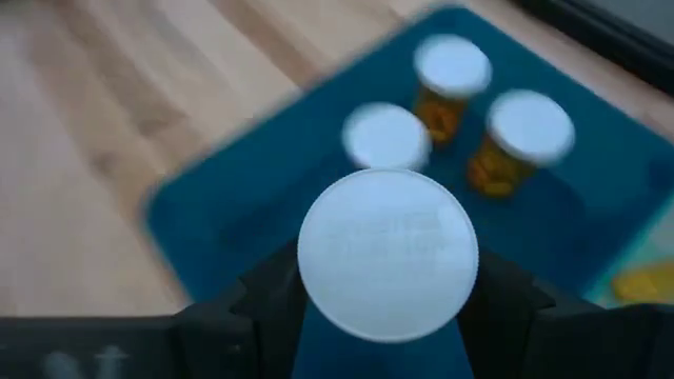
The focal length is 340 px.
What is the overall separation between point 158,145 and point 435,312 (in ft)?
0.916

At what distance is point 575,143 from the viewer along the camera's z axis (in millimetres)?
235

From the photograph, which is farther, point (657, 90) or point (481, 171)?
point (657, 90)

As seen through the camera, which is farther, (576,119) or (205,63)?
(205,63)

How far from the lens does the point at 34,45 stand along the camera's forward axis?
0.342m

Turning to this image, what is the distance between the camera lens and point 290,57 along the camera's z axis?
1.062ft

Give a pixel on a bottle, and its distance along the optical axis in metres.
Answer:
[387, 253], 0.085 metres

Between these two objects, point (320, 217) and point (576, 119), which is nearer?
point (320, 217)

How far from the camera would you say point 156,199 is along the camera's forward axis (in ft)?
0.641

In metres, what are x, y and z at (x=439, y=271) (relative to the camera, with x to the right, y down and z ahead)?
(0.024, 0.019, 0.082)

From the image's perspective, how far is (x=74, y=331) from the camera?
35 mm

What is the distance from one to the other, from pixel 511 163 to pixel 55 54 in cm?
42.8

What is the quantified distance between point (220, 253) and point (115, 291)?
0.249 feet

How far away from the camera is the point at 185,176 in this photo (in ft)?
0.664

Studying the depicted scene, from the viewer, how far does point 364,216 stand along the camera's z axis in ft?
0.290

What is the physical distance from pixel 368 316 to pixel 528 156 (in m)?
0.161

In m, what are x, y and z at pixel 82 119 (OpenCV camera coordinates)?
(-0.231, -0.064, 0.300)

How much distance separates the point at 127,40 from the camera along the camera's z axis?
341mm
